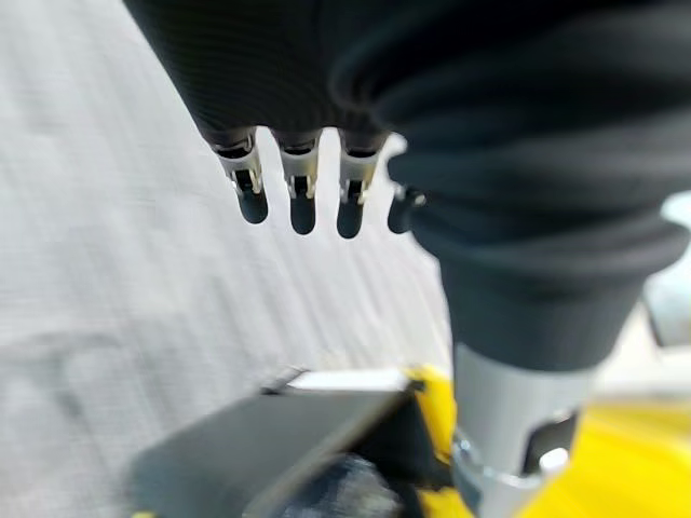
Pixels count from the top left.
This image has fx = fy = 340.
The distance between the lens and pixel <208, 69> is 66 millimeters.
The vector from pixel <509, 295> to pixel <550, 442> has a length of 69 millimeters.
Pixel <466, 298> sits 91 millimeters from the camera.
The distance from the camera to pixel <509, 295> is 81 millimeters.
Depth-wise, pixel <245, 163> exceeds pixel <456, 221> by 60 millimeters.
Pixel <550, 442> sits 116 millimeters from the camera.
